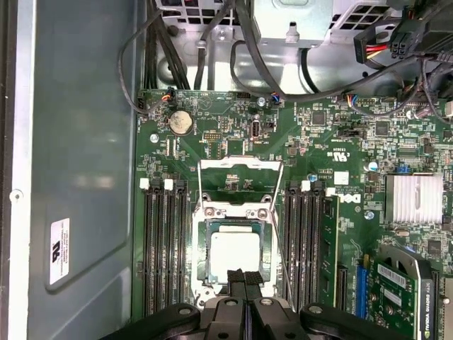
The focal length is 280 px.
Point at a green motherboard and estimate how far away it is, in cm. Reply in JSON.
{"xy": [334, 177], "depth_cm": 25.1}
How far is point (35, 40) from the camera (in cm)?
10.3
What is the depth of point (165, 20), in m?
0.249
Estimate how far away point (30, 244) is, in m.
0.118
